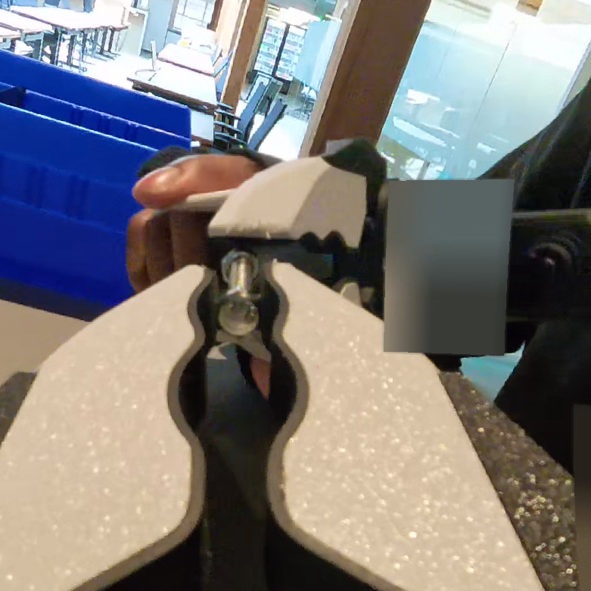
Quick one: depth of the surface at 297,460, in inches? Estimated at 3.2 in.
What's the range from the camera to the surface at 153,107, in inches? Close to 20.3 in.
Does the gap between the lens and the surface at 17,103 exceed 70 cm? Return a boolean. False
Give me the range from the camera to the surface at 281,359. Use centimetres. 10.2 cm or so.
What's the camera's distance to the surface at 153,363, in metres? That's 0.096 m.
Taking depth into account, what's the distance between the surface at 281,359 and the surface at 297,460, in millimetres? Looks like 25 mm.
